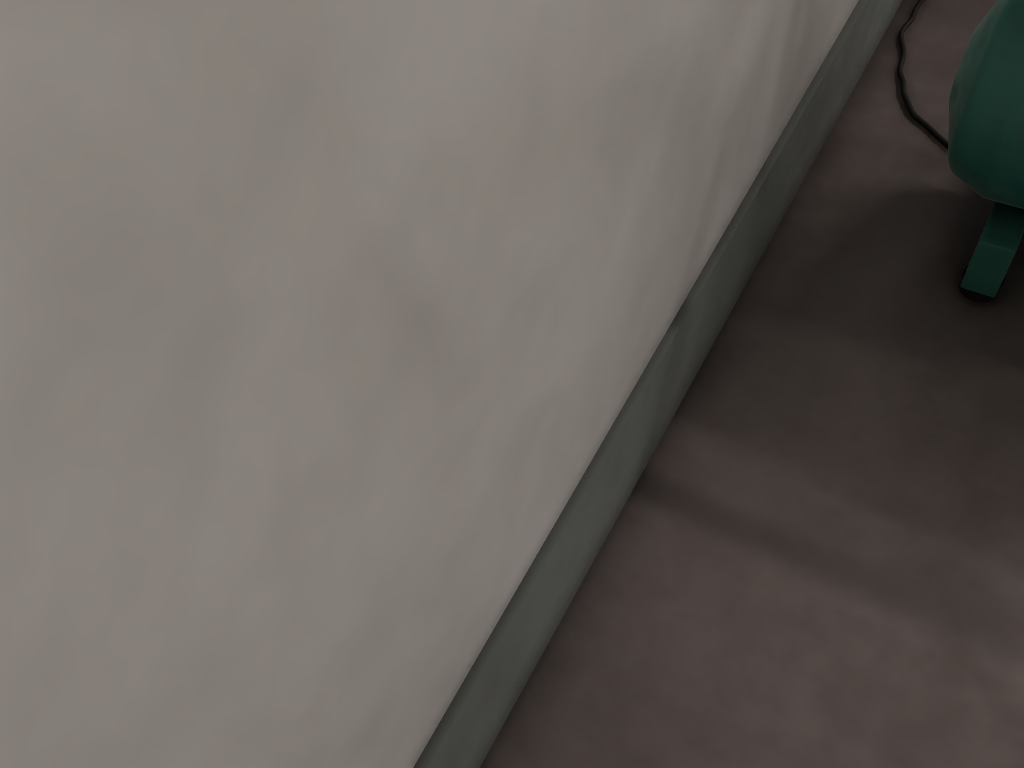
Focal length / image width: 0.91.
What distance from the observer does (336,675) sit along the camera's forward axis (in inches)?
17.74

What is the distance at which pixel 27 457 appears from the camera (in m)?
0.243

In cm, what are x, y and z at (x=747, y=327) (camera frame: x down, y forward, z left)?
(-5.3, 87.4, -22.1)

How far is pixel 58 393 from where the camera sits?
9.60 inches

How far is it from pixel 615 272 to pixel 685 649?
0.320 m

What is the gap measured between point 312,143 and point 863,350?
669mm

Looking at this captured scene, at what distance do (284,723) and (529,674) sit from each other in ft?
1.117

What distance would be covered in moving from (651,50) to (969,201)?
1.802 ft

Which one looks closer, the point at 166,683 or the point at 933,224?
the point at 166,683

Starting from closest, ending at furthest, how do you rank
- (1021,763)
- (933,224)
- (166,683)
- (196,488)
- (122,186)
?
(122,186) → (196,488) → (166,683) → (1021,763) → (933,224)

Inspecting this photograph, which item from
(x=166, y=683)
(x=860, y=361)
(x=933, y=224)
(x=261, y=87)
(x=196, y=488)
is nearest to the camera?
(x=261, y=87)

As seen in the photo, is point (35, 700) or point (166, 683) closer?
point (35, 700)

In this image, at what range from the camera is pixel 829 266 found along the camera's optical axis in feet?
2.938

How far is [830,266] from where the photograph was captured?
89.5 centimetres

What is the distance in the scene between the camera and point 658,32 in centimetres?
50.4

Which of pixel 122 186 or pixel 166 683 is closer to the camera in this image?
pixel 122 186

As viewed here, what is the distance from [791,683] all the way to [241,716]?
0.461 metres

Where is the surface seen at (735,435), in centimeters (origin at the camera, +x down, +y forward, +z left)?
(4.5, 81.8, -19.6)

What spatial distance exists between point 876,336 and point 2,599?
764 millimetres

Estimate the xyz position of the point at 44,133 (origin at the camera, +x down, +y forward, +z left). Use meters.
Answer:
(-0.057, 0.213, 0.107)

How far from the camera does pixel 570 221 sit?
0.495 m

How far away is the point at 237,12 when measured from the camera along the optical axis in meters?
0.249

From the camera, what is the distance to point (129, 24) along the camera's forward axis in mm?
222
